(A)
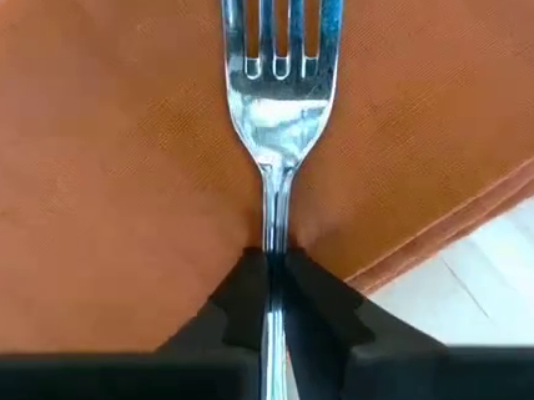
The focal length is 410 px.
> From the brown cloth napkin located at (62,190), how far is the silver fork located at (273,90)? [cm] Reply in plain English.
The distance of the brown cloth napkin located at (62,190) from the silver fork located at (273,90) is about 6.4 cm.
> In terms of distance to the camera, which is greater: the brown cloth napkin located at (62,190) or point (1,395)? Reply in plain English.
Depth comparison of the brown cloth napkin located at (62,190) and point (1,395): the farther is the brown cloth napkin located at (62,190).
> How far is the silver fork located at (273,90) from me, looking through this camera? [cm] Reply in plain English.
The distance from the camera to the silver fork located at (273,90) comes out to 10.3 cm.
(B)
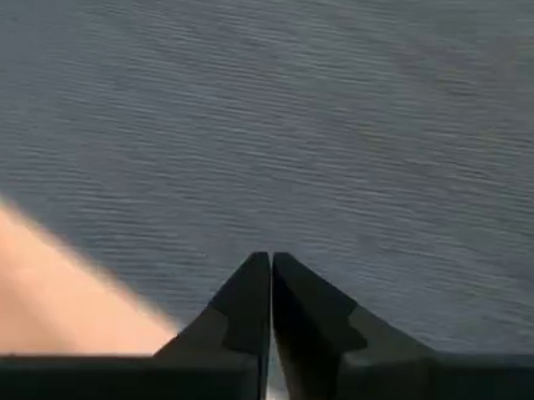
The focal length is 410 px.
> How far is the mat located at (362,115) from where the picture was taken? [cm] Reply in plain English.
The range from the camera to the mat located at (362,115) is 18.6 cm.
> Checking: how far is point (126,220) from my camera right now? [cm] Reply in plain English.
Along the camera's viewing axis, point (126,220) is 18.2 cm out.
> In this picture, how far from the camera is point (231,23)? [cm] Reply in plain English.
By my estimate, point (231,23) is 18.7 cm from the camera.
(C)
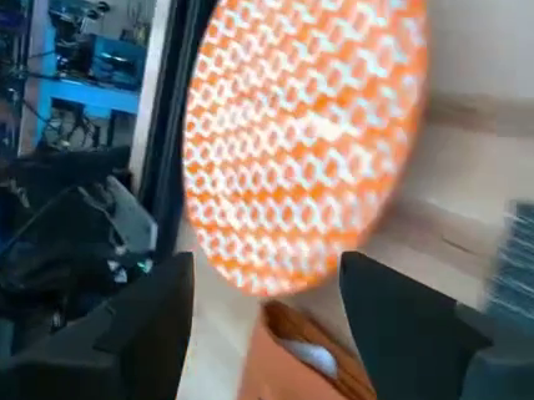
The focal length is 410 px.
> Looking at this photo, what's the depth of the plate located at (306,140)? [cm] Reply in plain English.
The camera is separated from the plate located at (306,140) by 23.0 cm.
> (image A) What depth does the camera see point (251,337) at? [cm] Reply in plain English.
Seen from the camera, point (251,337) lies at a depth of 6.2 cm.
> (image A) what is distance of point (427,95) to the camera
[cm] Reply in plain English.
Point (427,95) appears at a camera distance of 10.8 cm.
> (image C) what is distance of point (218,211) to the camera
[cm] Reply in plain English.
The distance from the camera to point (218,211) comes out to 28.9 cm.
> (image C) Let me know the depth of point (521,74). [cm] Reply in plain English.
Point (521,74) appears at a camera distance of 14.5 cm.
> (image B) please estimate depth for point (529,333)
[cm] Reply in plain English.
Point (529,333) appears at a camera distance of 18.3 cm.
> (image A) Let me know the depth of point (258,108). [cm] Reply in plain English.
The distance from the camera to point (258,108) comes out to 10.4 cm.
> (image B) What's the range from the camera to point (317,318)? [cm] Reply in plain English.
The distance from the camera to point (317,318) comes out to 6.9 cm.
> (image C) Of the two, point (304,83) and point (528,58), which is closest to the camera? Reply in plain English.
Weighing point (304,83) against point (528,58) for camera distance, the nearer is point (528,58).
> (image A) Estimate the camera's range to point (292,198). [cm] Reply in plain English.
By my estimate, point (292,198) is 10.9 cm from the camera.
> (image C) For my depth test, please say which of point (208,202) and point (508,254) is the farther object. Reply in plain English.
Out of point (208,202) and point (508,254), the one further from the camera is point (208,202).
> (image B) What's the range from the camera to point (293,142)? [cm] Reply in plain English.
The estimated depth of point (293,142) from the camera is 18.5 cm.
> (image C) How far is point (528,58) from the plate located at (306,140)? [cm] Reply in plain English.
A string stretched from point (528,58) to the plate located at (306,140) would measure 11.0 cm.
